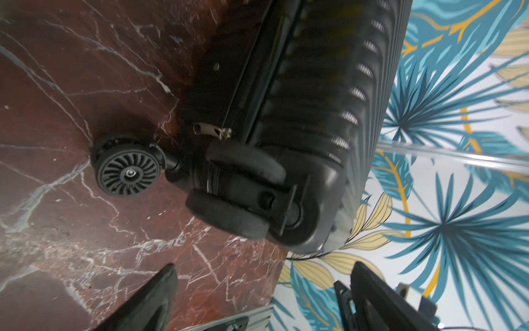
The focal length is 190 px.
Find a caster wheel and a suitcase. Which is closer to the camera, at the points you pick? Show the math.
Caster wheel: at (245, 159), depth ≈ 10.2 cm
Suitcase: at (283, 111), depth ≈ 16.0 cm
Depths: 10.2 < 16.0
Answer: caster wheel
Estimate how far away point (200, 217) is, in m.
0.094
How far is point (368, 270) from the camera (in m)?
0.083
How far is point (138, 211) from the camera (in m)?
0.235
